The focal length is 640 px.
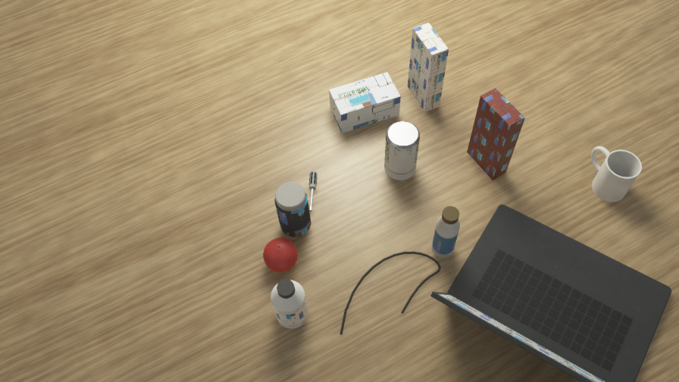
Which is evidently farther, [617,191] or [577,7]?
[577,7]

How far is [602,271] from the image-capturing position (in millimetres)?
1193

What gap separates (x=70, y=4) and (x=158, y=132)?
506 millimetres

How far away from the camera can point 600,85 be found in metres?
1.44

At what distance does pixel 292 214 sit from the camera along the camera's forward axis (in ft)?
3.88

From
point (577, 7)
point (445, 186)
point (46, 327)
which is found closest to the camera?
point (46, 327)

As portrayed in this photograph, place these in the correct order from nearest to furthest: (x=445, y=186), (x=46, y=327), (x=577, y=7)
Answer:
(x=46, y=327) → (x=445, y=186) → (x=577, y=7)

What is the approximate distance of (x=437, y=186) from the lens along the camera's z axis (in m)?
1.32

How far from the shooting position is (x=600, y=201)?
4.217ft

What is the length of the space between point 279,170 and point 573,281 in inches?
24.50

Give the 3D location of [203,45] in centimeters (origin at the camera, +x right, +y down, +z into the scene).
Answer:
(-33.0, -35.4, 154.7)

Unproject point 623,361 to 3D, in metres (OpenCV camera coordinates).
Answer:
(0.491, 0.295, 1.105)

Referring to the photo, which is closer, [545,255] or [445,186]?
[545,255]

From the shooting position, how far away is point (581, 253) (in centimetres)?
121.4

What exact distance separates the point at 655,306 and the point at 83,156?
3.886 feet

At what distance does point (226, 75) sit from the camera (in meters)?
1.49

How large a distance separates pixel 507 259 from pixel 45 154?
997mm

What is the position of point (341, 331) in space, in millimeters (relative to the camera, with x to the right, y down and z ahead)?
(3, 255, 1156)

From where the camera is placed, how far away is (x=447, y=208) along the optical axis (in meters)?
1.13

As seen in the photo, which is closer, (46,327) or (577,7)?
(46,327)

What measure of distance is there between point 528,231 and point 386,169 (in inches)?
12.15

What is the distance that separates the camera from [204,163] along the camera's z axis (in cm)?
136.5

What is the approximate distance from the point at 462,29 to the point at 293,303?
0.83m
